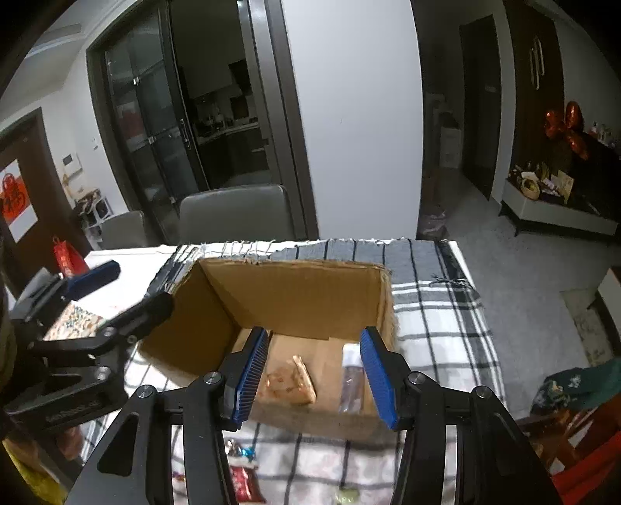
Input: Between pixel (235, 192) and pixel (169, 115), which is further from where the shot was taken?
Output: Pixel (169, 115).
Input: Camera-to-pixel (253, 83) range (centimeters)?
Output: 107.8 centimeters.
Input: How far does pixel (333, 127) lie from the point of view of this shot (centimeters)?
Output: 101.2 centimeters.
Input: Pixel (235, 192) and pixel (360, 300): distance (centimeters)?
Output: 48.4 centimeters.
